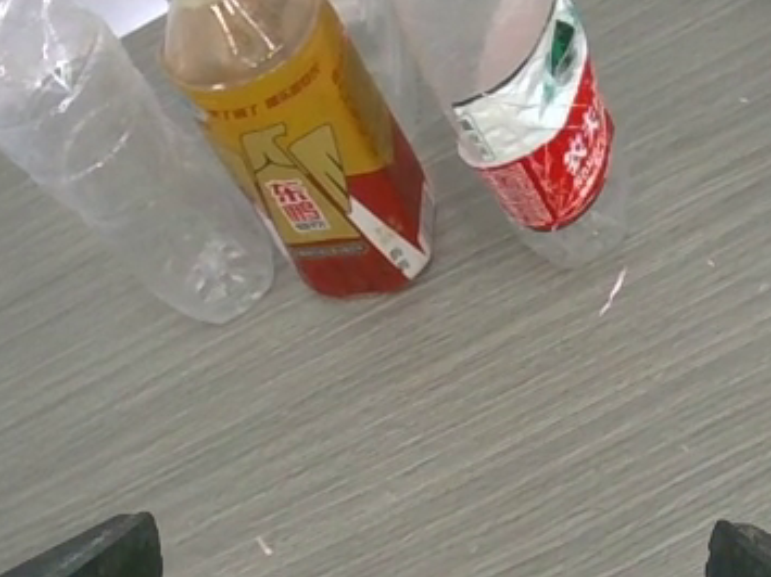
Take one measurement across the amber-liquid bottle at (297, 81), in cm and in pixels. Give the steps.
Real size: about 6.3 cm
Endpoints: (207, 138), (353, 47)
Apparent size = sqrt((353 - 207)^2 + (138 - 47)^2) = 172 px
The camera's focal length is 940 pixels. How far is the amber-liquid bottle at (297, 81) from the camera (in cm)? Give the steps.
Depth = focal length * real size / apparent size = 940 * 6.3 / 172 = 34.4 cm
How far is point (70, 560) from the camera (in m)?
0.12
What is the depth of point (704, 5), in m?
0.46
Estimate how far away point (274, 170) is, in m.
0.36
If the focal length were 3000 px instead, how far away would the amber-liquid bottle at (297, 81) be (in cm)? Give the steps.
Depth = focal length * real size / apparent size = 3000 * 6.3 / 172 = 109.9 cm
